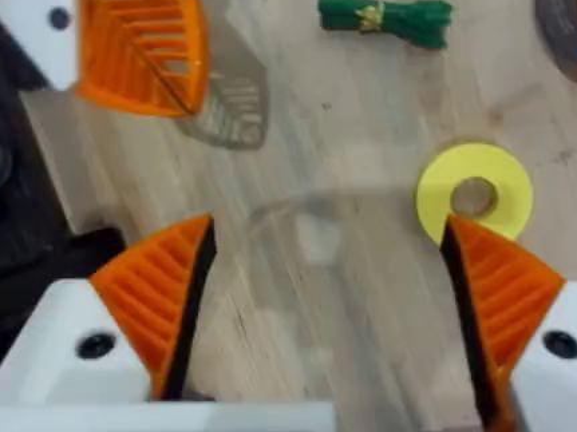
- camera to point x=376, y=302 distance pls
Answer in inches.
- approx. 16.0 in
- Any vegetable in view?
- yes
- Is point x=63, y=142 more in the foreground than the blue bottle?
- blue bottle not visible
